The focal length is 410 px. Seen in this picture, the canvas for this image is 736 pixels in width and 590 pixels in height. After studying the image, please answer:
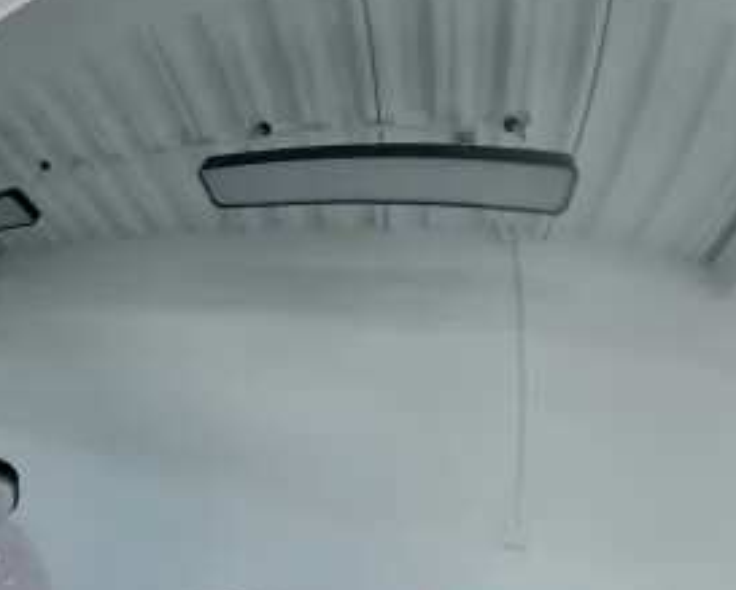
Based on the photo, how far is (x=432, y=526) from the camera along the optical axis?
1238mm

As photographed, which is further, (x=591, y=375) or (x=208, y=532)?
(x=591, y=375)

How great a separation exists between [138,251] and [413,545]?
204.3cm

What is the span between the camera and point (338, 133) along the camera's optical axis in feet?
5.383

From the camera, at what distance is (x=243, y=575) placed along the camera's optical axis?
1.122 m

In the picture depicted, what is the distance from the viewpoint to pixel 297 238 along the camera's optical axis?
2046 millimetres

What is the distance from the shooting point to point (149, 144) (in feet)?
5.570

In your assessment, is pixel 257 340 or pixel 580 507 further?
pixel 257 340

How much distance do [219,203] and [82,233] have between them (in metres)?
1.440

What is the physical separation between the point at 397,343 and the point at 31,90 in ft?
6.363

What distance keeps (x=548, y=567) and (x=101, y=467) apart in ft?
5.847

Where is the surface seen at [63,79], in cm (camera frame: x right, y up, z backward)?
(-117.6, 99.8, -137.8)

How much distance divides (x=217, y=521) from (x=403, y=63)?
174.9 centimetres

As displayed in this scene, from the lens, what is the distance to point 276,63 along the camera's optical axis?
4.678 ft

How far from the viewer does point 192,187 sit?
6.288 ft

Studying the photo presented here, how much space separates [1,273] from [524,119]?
319.9cm

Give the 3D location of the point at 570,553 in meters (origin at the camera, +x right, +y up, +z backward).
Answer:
(0.727, -0.798, -1.177)

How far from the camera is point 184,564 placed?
3.716ft

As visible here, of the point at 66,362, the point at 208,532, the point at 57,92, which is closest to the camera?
the point at 208,532

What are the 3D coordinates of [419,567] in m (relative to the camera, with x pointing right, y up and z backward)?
(0.214, -0.862, -1.158)

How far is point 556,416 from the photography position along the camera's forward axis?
1.466 meters

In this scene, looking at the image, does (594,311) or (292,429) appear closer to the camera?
(292,429)

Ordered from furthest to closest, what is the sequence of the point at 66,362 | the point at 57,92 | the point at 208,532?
the point at 66,362
the point at 57,92
the point at 208,532
